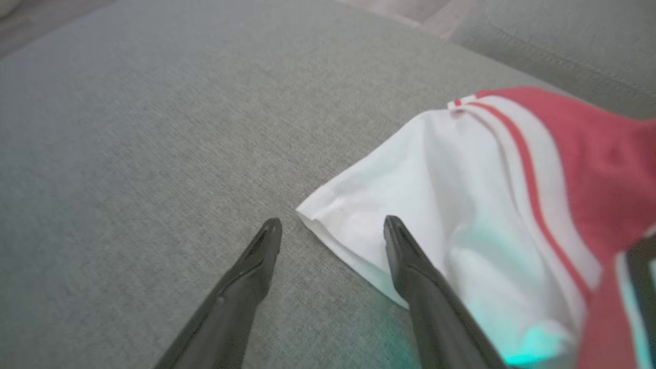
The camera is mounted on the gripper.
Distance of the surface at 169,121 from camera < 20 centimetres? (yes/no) yes
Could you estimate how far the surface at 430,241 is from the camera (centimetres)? 11.1 centimetres
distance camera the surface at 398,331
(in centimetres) 9.5 centimetres
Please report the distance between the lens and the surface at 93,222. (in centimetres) 12.9 centimetres
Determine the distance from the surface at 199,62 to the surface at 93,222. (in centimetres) 13.7 centimetres
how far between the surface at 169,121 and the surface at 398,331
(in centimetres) 17.6 centimetres
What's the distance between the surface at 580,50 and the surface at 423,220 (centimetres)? 33.1 centimetres
